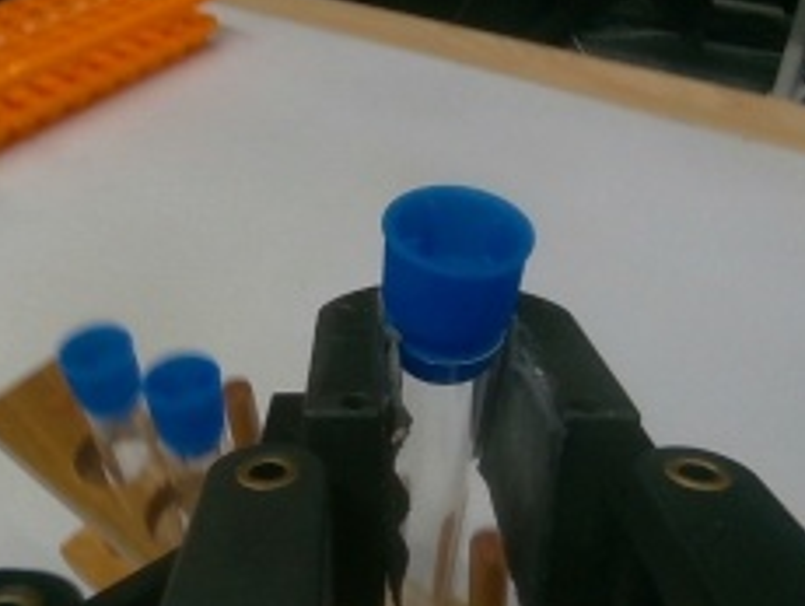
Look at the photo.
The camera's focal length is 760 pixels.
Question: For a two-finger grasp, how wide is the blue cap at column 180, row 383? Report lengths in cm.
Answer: 1.4 centimeters

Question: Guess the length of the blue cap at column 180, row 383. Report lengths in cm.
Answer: 2.2 centimeters

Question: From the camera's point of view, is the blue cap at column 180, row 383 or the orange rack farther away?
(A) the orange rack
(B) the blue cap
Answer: (A)

